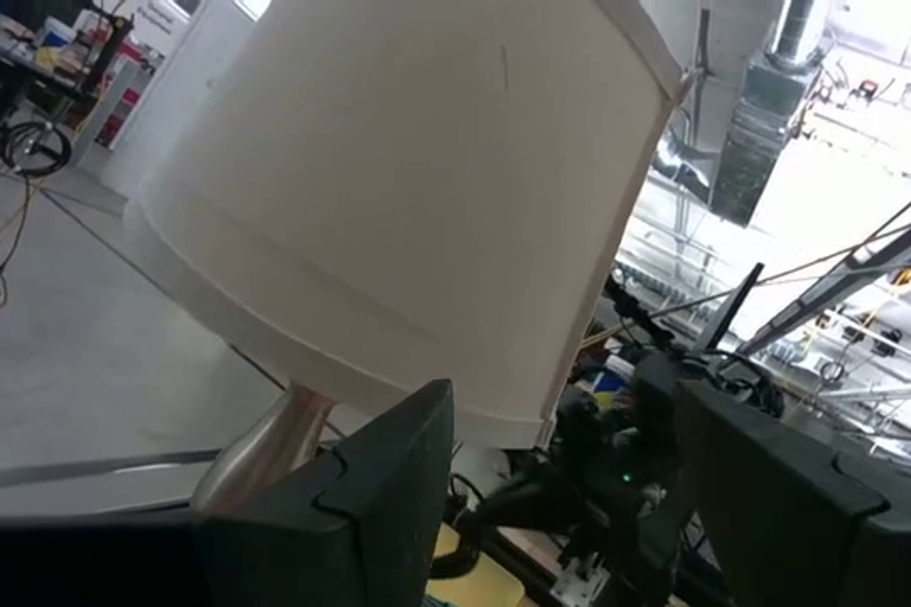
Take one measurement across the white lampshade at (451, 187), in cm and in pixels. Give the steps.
Real span ≈ 19.1 cm
Opposite edges: (214, 92), (613, 252)
Apparent span = √((613 − 214)² + (252 − 92)²) = 430 px
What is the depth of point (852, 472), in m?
0.068
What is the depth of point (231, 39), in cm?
365.3
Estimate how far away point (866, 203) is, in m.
3.255
